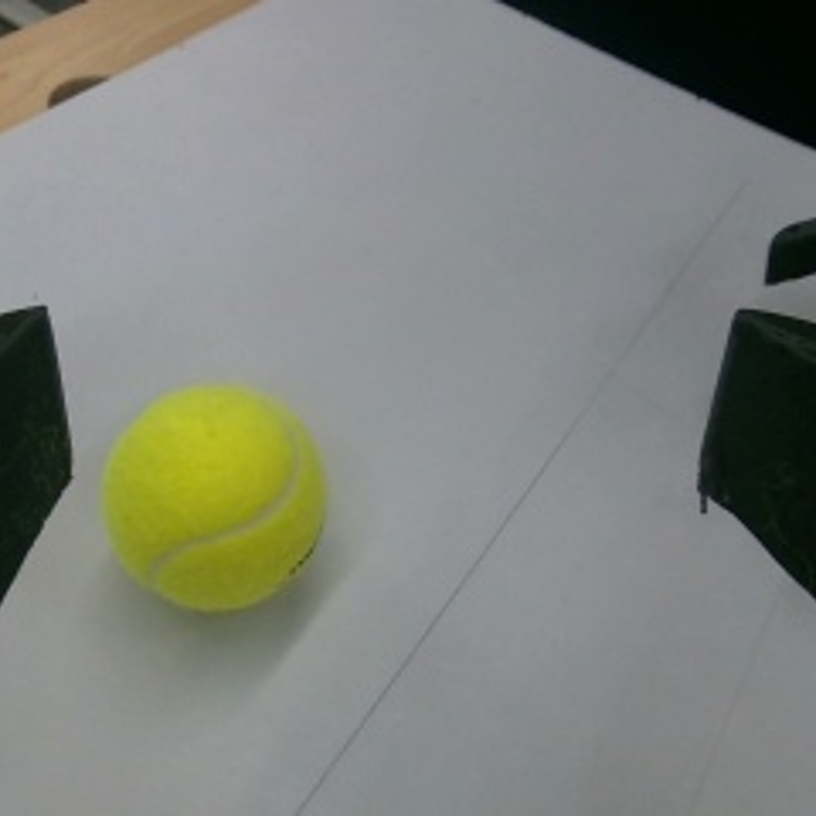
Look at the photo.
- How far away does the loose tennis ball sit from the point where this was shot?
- 19.3 cm
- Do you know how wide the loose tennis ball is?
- 6.2 cm
